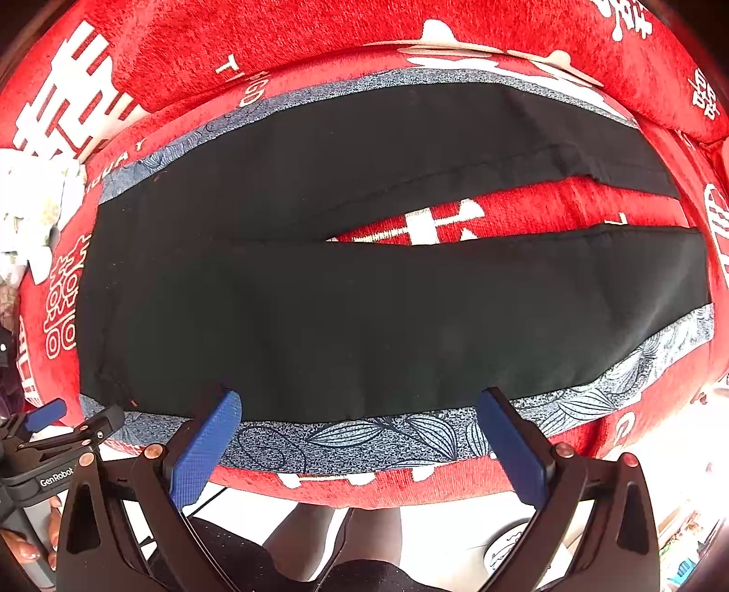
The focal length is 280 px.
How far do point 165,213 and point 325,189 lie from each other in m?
0.18

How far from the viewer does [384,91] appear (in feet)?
0.68

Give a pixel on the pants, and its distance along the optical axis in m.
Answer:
(364, 310), 0.171 m

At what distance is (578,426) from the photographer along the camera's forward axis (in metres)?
0.15

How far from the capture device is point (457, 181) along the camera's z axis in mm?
184

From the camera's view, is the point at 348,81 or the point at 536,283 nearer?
the point at 536,283

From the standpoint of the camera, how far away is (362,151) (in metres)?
0.20

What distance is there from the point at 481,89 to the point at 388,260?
0.21m

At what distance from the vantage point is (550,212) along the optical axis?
174mm

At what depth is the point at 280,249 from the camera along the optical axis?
192 millimetres

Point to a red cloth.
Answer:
(318, 41)

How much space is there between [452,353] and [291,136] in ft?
0.71

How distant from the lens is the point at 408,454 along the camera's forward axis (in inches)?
6.44

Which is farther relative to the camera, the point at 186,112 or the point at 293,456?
the point at 186,112

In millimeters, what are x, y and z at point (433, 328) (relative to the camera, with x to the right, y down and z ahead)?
(43, 13, 163)

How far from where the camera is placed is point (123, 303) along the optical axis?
0.22m

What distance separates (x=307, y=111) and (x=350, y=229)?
0.14 m

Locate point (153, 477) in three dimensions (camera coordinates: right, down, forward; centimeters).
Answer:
(-5.8, 4.8, 5.1)
